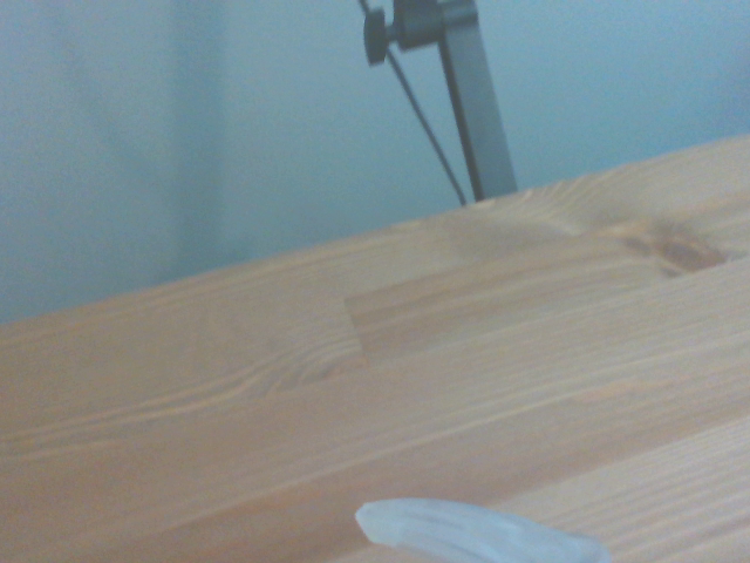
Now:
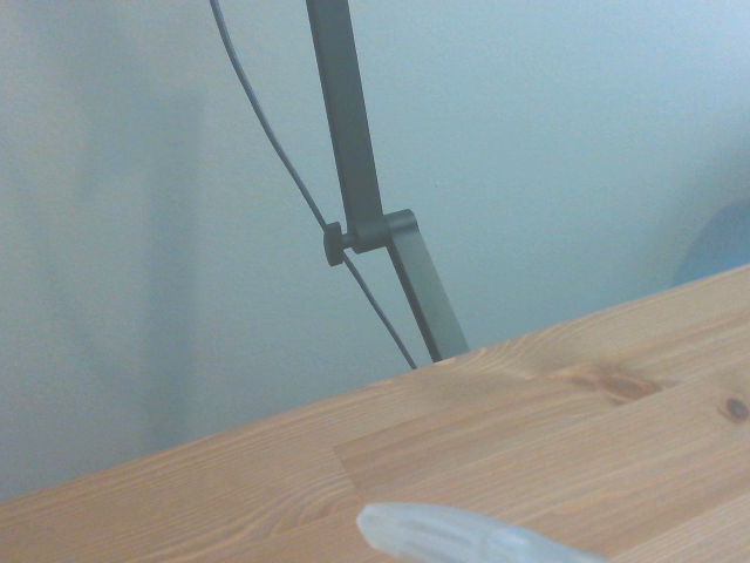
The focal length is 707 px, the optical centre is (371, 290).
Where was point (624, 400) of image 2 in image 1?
[679, 271]
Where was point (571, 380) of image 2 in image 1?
[623, 241]
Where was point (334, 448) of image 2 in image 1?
[346, 300]
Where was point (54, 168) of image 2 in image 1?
out of view
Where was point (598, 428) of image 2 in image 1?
[642, 304]
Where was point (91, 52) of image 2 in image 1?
out of view
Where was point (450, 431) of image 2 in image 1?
[475, 292]
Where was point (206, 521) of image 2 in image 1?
[204, 370]
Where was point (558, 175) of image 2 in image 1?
out of view
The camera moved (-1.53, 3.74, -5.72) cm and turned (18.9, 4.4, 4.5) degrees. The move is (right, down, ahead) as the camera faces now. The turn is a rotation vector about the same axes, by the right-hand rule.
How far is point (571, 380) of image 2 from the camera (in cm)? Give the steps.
Same point in image 1: (623, 241)
Lens distortion: small
Without the rotation = (623, 241) rotated by (-18.9, -4.4, -4.5) degrees = (574, 459)
Parallax in y = 459 - 380 = 79 px
Pixels from centre = 459 - 290 = 169 px
Depth = (focal length * move down - pixels from centre * move ahead) / parallax = (707 * 3.74 - 169 * (-5.72)) / 79 = (2644.18 - (-966.68)) / 79 = 3610.86 / 79 = 45.7 cm
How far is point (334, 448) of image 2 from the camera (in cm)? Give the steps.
Same point in image 1: (346, 300)
Lens distortion: small
Without the rotation = (346, 300) rotated by (-18.9, -4.4, -4.5) degrees = (298, 548)
Parallax in y = 548 - 448 = 100 px
Pixels from centre = 548 - 290 = 258 px
Depth = (focal length * move down - pixels from centre * move ahead) / parallax = (707 * 3.74 - 258 * (-5.72)) / 100 = (2644.18 - (-1475.76)) / 100 = 4119.94 / 100 = 41.2 cm
